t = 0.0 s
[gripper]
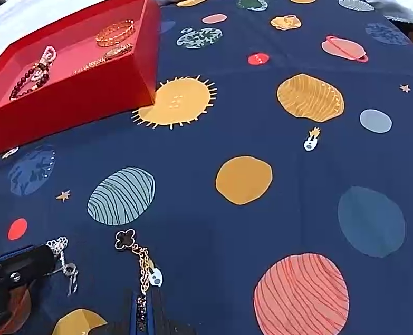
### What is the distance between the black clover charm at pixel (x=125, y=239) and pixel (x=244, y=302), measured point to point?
0.081 meters

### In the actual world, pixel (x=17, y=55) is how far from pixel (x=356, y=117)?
0.475 meters

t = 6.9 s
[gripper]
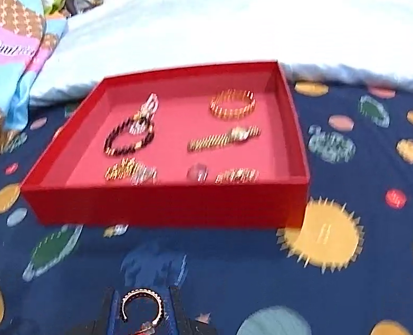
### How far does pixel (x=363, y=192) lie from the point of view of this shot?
0.272 meters

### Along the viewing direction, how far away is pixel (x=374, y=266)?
0.214 meters

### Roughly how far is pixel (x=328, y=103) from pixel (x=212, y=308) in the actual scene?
0.306 meters

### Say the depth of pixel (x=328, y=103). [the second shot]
0.400 meters

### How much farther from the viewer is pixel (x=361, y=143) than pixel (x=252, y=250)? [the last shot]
0.092 meters

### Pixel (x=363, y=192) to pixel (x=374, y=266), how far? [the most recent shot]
0.077 meters

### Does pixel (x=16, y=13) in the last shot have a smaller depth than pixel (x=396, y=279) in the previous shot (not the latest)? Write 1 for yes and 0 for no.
0

